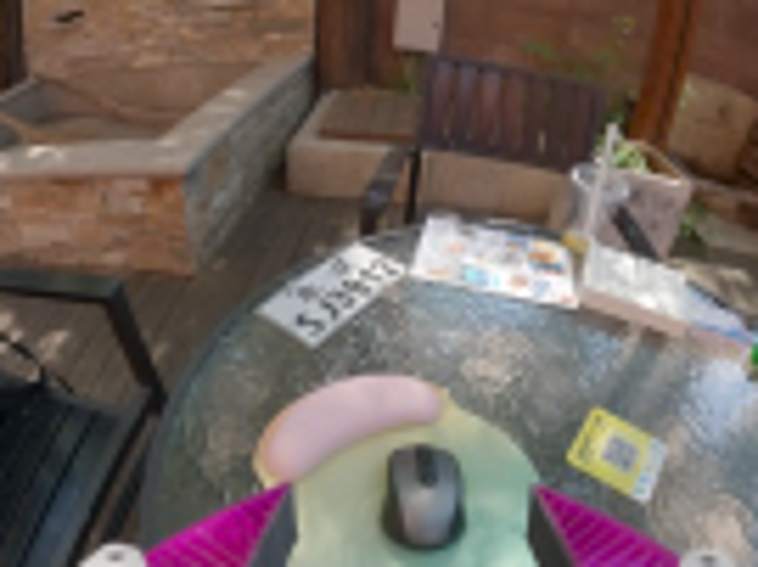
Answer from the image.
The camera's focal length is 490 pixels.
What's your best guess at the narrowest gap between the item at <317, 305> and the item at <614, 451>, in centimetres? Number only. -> 26.3
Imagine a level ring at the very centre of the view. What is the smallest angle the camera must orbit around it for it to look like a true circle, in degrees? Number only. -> 54
